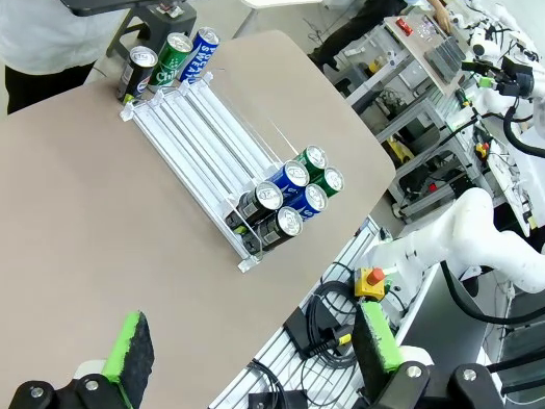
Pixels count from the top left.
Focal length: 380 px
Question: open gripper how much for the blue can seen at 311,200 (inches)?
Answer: around 2 inches

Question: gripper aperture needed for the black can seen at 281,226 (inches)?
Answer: around 2 inches

